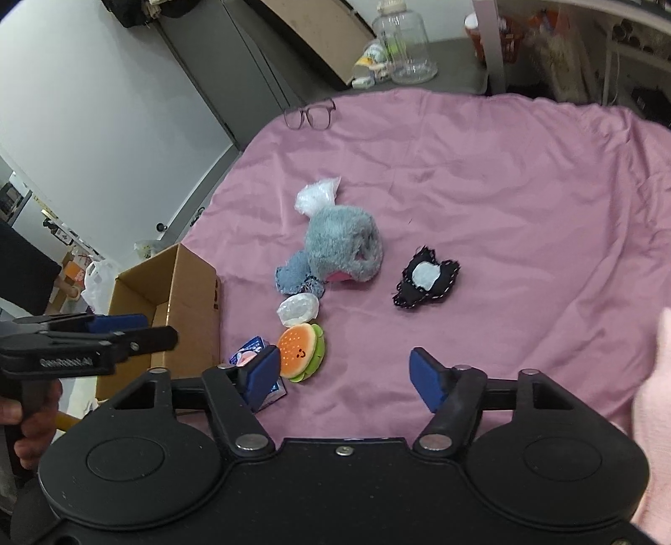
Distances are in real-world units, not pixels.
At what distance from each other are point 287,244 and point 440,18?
0.905 metres

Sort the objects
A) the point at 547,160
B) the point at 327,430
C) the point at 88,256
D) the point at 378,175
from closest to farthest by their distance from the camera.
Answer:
1. the point at 327,430
2. the point at 547,160
3. the point at 378,175
4. the point at 88,256

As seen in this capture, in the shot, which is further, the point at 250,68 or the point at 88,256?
the point at 88,256

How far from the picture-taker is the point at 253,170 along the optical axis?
568 mm

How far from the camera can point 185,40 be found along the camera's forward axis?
3.432 feet

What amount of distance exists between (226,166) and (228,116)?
298 millimetres

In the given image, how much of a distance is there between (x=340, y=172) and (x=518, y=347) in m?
0.363

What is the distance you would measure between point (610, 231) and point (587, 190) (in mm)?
70

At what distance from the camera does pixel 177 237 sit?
4.690 feet

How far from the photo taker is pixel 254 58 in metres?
1.090

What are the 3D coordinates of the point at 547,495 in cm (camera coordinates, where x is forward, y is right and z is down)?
(3.5, 3.5, 3.7)

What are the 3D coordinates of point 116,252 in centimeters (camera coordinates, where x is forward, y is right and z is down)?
(119.1, -107.5, -11.5)

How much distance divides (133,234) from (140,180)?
0.263 metres

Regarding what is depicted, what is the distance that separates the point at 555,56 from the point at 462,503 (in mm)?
932

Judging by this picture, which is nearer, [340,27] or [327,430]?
[327,430]

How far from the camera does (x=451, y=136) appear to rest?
1.397 feet

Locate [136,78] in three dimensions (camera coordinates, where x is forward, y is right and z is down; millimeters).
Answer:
(1015, -991, -942)

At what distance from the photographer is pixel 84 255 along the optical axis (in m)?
1.436

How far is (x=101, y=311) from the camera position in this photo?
1.173 meters

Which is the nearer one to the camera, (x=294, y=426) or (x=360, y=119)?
(x=294, y=426)

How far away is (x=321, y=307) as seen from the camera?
35.7 centimetres

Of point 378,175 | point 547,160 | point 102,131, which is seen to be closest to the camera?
point 547,160

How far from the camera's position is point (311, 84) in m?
0.721
